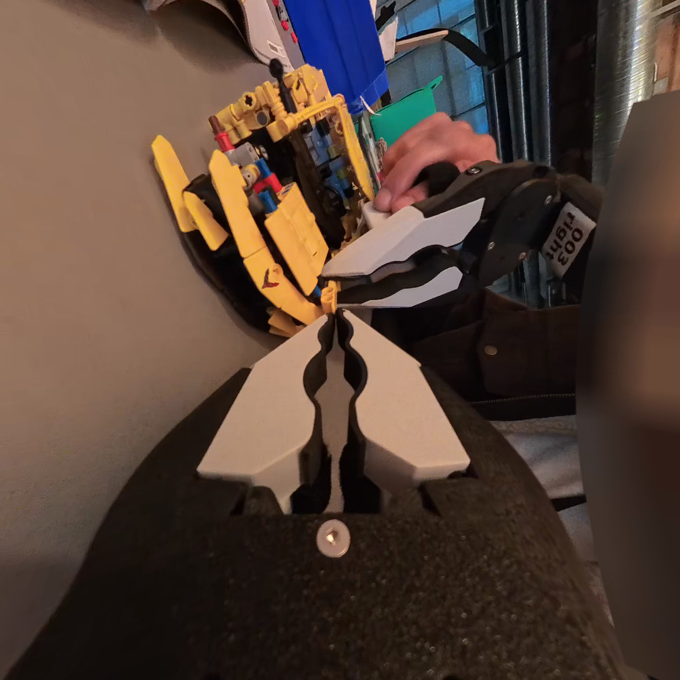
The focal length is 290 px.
<question>Which has more distance from the camera: the spot at x=549, y=617 or the spot at x=352, y=492?
1. the spot at x=352, y=492
2. the spot at x=549, y=617</question>
<answer>1.</answer>
<question>In the actual world, the spot at x=549, y=617 is how far from the spot at x=352, y=492?
1. 258 millimeters
2. 184 millimeters
3. 131 millimeters</question>
<answer>2.</answer>
<question>camera to the spot at x=16, y=619 longer than camera to the spot at x=34, y=114?
1. Yes
2. No</question>
<answer>2.</answer>
<question>Of the two, the spot at x=418, y=316 and the spot at x=562, y=544, which is closest to the camera?
1. the spot at x=562, y=544
2. the spot at x=418, y=316</question>
<answer>1.</answer>
<question>Depth to the spot at x=290, y=246, please.
1. 132 millimeters
2. 265 millimeters</question>
<answer>1.</answer>
